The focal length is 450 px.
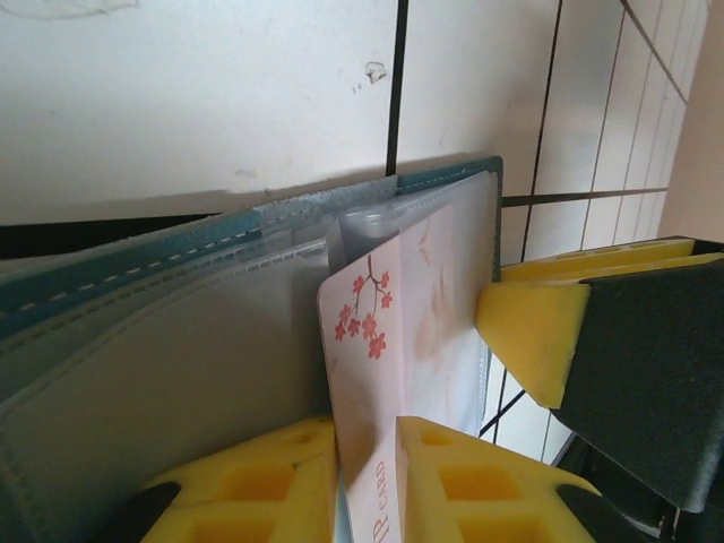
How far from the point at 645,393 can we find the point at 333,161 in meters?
0.088

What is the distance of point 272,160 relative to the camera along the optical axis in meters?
0.079

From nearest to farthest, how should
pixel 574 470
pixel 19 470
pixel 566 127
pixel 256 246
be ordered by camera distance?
pixel 19 470 → pixel 256 246 → pixel 566 127 → pixel 574 470

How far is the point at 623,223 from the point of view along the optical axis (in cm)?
36.1

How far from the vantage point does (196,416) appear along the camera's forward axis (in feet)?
0.230

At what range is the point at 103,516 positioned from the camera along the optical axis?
60mm

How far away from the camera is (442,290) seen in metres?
0.116

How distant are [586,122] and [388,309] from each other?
0.618 feet

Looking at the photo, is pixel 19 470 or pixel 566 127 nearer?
pixel 19 470

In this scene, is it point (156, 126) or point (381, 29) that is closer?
point (156, 126)

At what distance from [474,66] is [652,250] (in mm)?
81

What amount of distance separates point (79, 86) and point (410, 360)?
0.268 feet

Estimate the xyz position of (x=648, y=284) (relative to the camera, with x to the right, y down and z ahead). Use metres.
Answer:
(0.065, 0.002, 0.100)

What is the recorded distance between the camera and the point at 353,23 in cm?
8.7

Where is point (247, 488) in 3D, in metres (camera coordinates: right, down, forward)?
(-0.018, 0.034, 0.071)

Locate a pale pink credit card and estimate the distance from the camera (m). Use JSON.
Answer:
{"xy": [379, 339], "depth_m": 0.092}

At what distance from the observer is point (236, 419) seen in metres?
0.077

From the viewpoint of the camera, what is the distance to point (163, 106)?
6.2cm
